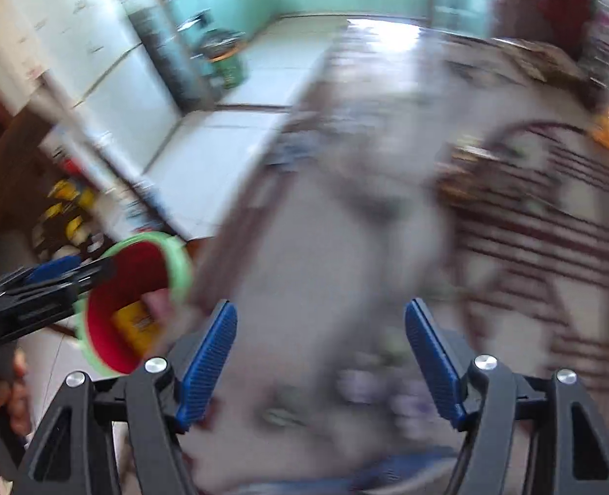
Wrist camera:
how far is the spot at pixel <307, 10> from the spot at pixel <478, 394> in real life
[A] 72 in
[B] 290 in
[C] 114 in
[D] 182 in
C
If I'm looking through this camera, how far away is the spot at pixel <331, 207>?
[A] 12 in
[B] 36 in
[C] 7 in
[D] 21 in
A
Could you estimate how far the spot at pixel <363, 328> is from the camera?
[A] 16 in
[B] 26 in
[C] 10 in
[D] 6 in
C
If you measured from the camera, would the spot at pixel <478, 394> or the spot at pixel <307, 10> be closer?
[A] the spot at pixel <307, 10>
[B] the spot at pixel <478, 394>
B
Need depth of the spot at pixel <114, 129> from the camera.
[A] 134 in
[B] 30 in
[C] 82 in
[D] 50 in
D
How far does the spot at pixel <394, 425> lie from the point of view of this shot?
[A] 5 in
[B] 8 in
B
